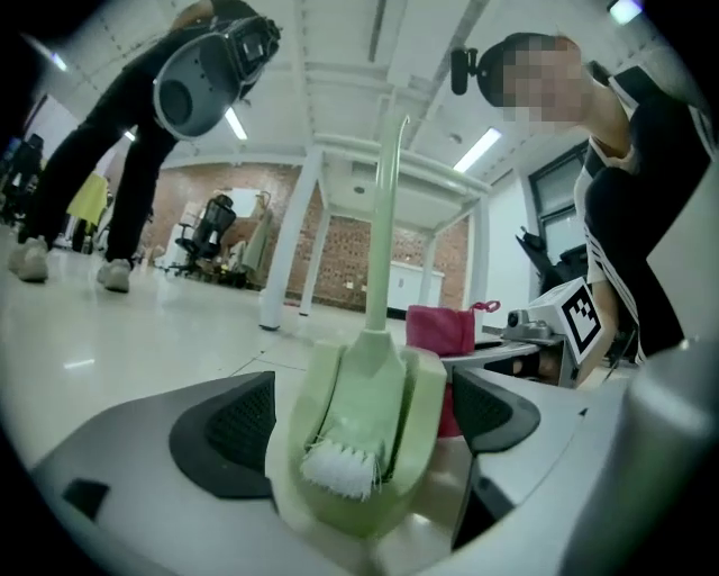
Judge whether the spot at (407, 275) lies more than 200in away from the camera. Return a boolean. false
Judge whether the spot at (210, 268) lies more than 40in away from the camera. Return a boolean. true
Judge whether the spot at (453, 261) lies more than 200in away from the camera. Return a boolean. false
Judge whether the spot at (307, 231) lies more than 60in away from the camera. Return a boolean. true
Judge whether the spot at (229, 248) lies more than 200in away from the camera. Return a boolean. false
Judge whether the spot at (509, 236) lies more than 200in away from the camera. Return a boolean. false
